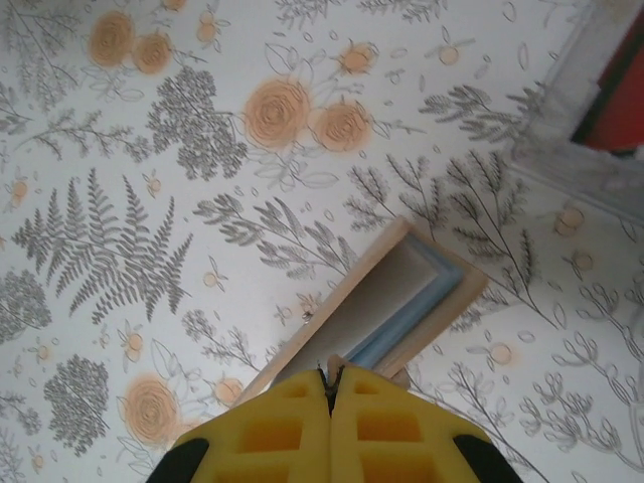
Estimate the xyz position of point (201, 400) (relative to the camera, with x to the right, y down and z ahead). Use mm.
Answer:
(-72, 93, 228)

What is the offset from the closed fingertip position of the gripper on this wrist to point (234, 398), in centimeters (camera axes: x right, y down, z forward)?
(-5.2, 5.3, 12.8)

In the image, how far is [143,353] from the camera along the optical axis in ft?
0.798

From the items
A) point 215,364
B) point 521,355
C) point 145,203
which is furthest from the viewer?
point 145,203

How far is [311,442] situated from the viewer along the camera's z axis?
6.1 centimetres

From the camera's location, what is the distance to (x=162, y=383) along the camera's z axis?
237 millimetres

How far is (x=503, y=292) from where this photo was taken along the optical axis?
182 mm

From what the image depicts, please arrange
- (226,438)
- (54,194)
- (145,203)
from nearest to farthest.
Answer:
(226,438) < (145,203) < (54,194)

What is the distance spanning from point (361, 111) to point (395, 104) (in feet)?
0.060

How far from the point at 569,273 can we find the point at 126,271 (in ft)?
0.821

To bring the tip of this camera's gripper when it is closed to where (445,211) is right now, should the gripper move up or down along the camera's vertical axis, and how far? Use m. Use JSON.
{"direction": "up", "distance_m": 0.050}

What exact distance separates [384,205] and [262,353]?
10.5cm

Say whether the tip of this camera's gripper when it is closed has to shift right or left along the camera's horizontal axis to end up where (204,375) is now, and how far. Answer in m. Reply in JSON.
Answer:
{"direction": "left", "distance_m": 0.071}

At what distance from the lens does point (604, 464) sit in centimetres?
16.4

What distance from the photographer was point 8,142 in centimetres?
29.8

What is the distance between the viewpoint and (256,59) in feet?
0.769

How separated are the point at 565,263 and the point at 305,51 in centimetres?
17.5

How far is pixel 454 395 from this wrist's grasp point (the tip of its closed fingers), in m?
0.116

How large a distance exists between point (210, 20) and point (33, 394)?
0.280 m

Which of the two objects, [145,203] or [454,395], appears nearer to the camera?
[454,395]

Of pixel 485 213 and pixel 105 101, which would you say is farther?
pixel 105 101

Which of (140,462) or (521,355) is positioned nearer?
(521,355)

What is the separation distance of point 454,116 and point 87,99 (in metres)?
0.250

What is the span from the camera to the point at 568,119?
0.585 feet

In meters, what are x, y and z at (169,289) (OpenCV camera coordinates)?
(-0.095, 0.030, 0.241)

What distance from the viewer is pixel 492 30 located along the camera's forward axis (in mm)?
193

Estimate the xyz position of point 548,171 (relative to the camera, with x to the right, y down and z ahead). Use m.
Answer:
(0.102, -0.032, 0.178)
